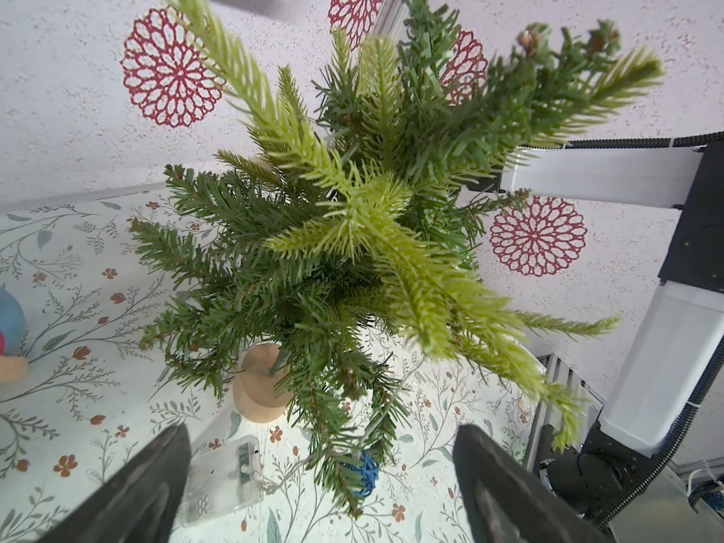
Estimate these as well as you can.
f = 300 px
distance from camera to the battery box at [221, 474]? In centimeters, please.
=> Approximately 26.9 centimeters.
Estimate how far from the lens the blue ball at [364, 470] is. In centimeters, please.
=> 19.3 centimeters or so.
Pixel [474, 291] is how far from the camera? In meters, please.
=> Pixel [474, 291] sits about 0.095 meters away.
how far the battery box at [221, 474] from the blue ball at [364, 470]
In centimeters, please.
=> About 16.2 centimeters.
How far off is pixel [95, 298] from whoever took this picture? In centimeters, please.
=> Looks like 34.3 centimeters.
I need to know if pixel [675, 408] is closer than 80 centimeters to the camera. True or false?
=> True.
